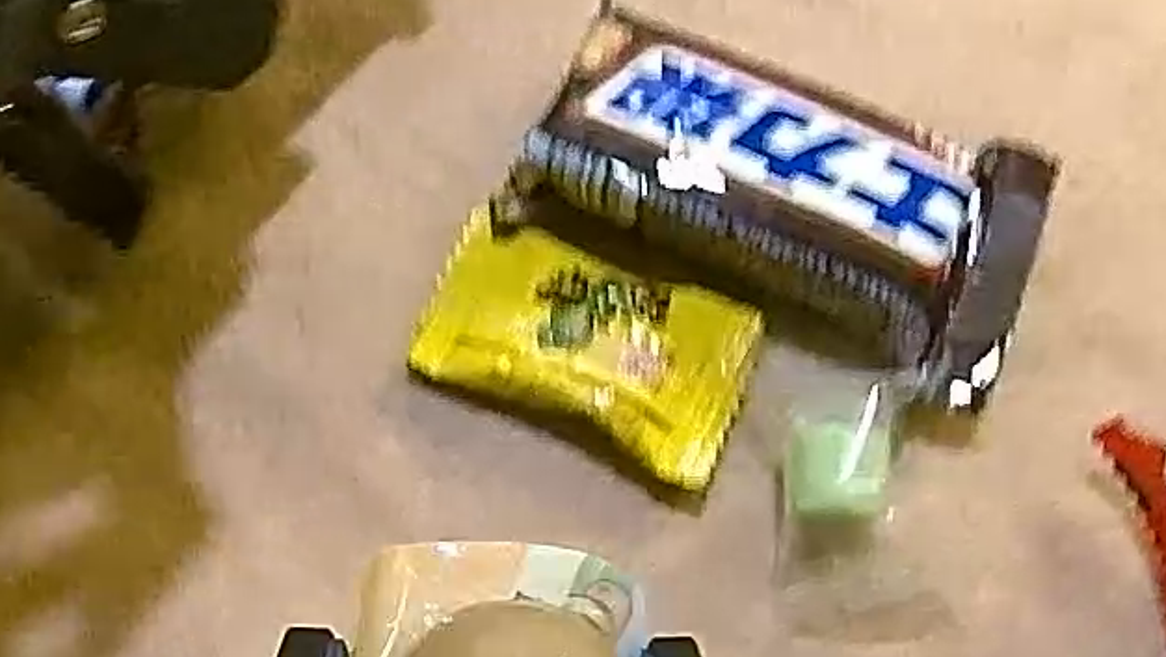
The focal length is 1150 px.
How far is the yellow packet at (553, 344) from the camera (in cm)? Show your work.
Physical span: about 4.7 cm
Edge pixels: (429, 297), (737, 414)
Span in pixels = sqrt((737 - 429)^2 + (414 - 297)^2) = 329 px
Depth = focal length * physical span / span in pixels = 1150 * 4.7 / 329 = 16.4 cm
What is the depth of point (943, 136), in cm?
16.9
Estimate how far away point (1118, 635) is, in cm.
13.9
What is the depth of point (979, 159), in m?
0.156
